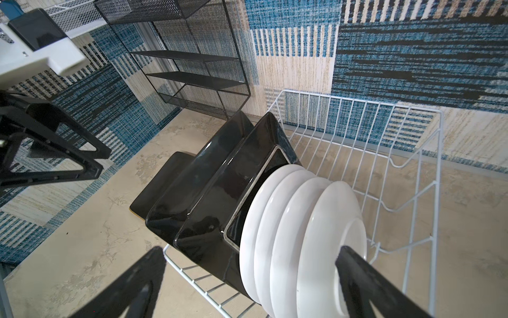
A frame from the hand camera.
Question: Does the plate at pixel column 290, row 235 lie closer than 8 centimeters to the tips of the claw?
Answer: no

